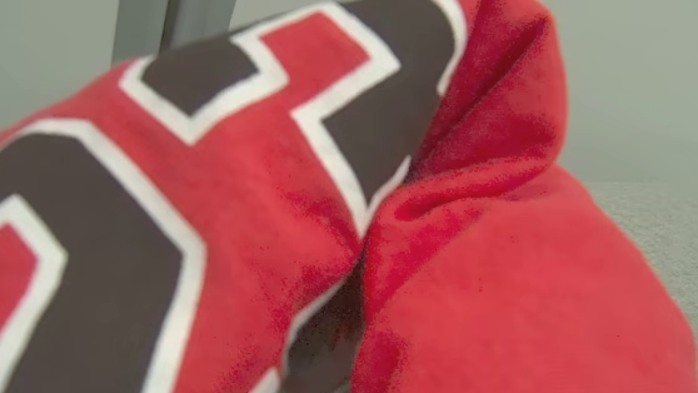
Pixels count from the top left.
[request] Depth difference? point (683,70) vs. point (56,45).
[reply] ~31.3 cm.
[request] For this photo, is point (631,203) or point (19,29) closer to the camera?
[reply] Point (631,203).
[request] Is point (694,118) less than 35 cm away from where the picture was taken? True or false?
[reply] False.
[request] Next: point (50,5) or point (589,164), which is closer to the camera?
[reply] Point (50,5).
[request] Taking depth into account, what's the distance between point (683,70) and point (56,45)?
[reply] ~67.5 cm.
